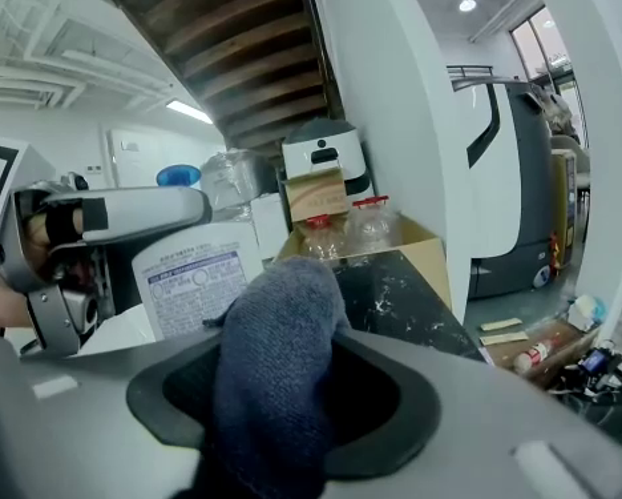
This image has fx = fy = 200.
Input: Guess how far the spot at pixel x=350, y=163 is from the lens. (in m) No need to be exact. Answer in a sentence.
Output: The camera sees the spot at pixel x=350, y=163 at a depth of 1.15 meters.
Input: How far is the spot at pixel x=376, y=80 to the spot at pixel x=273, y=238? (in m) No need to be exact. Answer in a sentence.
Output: distance from the spot at pixel x=376, y=80 to the spot at pixel x=273, y=238 is roughly 0.95 meters
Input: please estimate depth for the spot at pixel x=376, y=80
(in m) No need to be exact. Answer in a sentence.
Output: The photo places the spot at pixel x=376, y=80 at a depth of 0.74 meters.
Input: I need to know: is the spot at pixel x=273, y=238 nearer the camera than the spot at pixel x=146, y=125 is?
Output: yep
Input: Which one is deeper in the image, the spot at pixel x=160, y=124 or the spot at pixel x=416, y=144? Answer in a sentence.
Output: Of the spot at pixel x=416, y=144 and the spot at pixel x=160, y=124, the more distant from the viewpoint is the spot at pixel x=160, y=124.
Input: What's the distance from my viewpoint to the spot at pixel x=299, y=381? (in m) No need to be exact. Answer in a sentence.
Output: The scene depth at the spot at pixel x=299, y=381 is 0.07 meters.
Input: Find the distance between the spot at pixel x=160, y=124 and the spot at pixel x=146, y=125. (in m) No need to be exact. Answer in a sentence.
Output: The segment joining the spot at pixel x=160, y=124 and the spot at pixel x=146, y=125 has a length of 0.28 meters.
